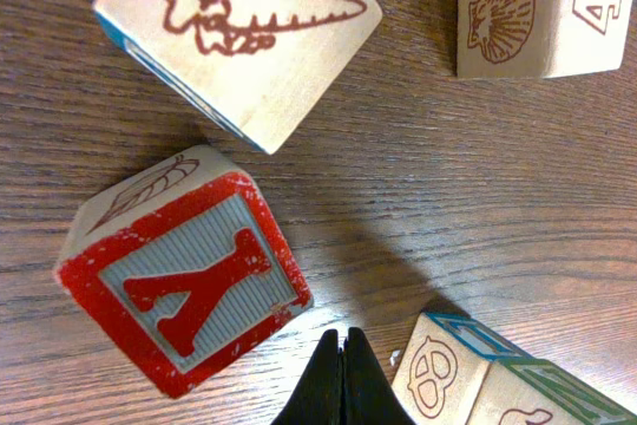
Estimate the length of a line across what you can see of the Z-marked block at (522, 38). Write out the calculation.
True size: about 4.1 cm
Edges: (458, 38), (625, 38)
Apparent size = 625 - 458 = 167 px
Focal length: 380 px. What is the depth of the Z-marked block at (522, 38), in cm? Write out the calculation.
Depth = focal length * true size / apparent size = 380 * 4.1 / 167 = 9.3 cm
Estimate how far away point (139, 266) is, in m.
0.055
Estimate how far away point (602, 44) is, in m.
0.092
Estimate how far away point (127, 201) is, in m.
0.064
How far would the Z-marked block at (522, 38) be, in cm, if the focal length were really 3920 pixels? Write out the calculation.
Depth = focal length * true size / apparent size = 3920 * 4.1 / 167 = 96.2 cm
